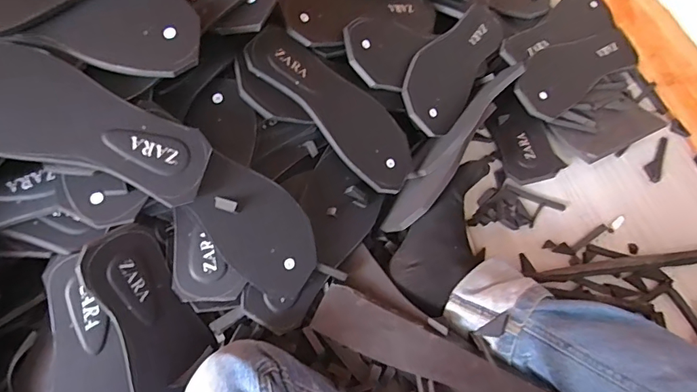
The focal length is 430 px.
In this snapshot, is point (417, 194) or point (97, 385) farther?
point (417, 194)

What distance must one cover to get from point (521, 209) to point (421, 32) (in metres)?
0.295

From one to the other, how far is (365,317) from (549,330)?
0.186m

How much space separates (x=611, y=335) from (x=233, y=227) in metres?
0.393

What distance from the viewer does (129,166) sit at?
39.7 cm

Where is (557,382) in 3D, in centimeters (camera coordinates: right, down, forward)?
(20.6, 18.5, 44.5)

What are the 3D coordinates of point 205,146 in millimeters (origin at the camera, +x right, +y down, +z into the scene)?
(-147, -51, 426)

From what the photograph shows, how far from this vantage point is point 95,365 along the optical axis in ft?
1.350

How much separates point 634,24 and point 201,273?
2.664ft

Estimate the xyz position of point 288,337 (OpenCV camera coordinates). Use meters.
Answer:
(-0.069, 0.159, 0.483)

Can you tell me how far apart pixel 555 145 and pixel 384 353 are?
0.421 meters

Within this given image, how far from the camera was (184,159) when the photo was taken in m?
0.417

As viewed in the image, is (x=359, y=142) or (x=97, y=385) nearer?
(x=97, y=385)

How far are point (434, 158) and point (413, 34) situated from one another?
199 millimetres

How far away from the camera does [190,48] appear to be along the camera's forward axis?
410 millimetres

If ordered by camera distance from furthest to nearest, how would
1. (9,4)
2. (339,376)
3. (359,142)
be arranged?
(359,142) > (339,376) > (9,4)

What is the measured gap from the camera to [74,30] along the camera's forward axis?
0.389 metres

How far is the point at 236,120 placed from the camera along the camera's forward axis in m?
0.492

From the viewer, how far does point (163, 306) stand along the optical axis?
438 mm

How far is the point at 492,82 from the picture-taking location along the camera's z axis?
26.00 inches

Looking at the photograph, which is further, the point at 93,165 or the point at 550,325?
the point at 550,325

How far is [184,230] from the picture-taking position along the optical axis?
0.453 m

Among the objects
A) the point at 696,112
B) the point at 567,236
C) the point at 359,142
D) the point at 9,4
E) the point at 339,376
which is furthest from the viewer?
the point at 696,112
